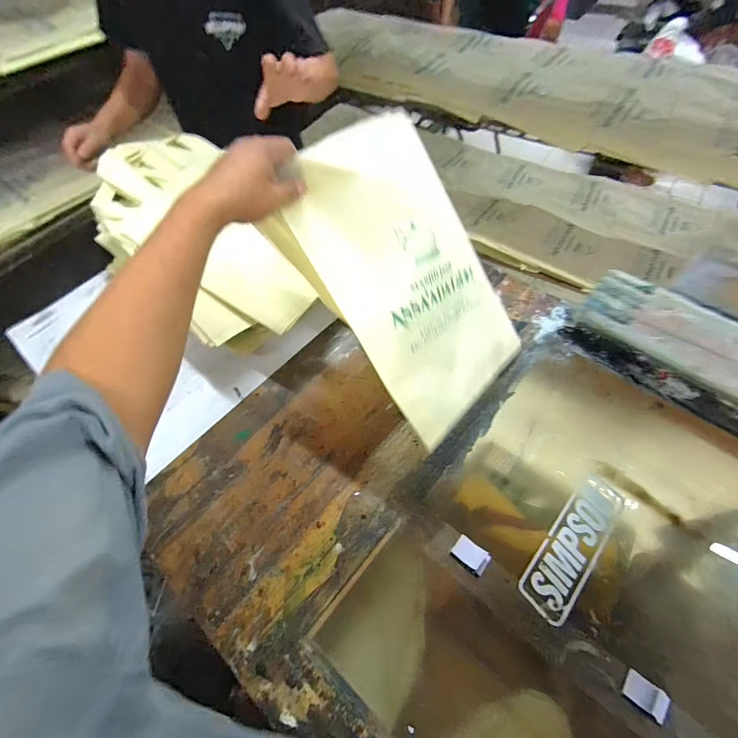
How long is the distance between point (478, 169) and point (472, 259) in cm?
114.5

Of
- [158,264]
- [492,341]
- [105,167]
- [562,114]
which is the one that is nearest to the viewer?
[158,264]

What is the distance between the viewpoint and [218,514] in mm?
505

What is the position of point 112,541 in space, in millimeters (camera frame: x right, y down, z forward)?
(-161, 109, 231)

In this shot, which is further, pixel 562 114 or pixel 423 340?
pixel 562 114

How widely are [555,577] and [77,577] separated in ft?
1.600

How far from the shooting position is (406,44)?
118.0 cm

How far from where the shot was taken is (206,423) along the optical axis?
1.915 ft

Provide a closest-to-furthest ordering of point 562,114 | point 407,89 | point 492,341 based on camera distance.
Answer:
point 492,341, point 562,114, point 407,89

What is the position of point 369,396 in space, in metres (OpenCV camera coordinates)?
(0.001, 0.044, 0.589)

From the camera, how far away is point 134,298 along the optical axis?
310mm

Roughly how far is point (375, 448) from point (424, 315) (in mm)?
210

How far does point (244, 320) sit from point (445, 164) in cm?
130.1

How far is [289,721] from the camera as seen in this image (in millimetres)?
392

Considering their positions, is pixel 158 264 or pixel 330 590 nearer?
pixel 158 264

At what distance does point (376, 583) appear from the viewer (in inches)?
21.43

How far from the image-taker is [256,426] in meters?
0.573

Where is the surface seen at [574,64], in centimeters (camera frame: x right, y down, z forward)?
(62.5, -92.7, 111.7)

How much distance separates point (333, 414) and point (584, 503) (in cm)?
37.5

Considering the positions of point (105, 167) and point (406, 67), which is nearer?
point (105, 167)

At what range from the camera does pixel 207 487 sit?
0.525 metres

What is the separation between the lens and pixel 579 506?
495 mm

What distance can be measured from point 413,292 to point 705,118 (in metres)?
1.007
